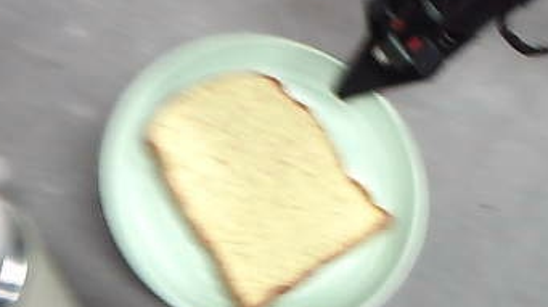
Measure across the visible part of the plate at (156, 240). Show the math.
Real span ~ 23.0 cm
Edges: (100, 185), (426, 185)
Apparent span = 426 - 100 = 326 px
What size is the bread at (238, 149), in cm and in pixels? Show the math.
Real span ~ 15.8 cm
Edges: (196, 86), (317, 266)
Apparent span = sqrt((317 - 196)**2 + (266 - 86)**2) = 217 px
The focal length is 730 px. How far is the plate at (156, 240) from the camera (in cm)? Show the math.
Distance = focal length * real span / apparent span = 730 * 23.0 / 326 = 51.5 cm
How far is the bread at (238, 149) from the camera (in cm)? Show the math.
Distance = focal length * real span / apparent span = 730 * 15.8 / 217 = 53.2 cm
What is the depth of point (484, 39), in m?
0.64
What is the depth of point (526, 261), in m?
0.53
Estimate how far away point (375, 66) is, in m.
0.48
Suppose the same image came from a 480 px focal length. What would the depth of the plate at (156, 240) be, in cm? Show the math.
Distance = focal length * real span / apparent span = 480 * 23.0 / 326 = 33.9 cm
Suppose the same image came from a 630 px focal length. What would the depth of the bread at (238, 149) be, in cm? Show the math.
Distance = focal length * real span / apparent span = 630 * 15.8 / 217 = 45.9 cm
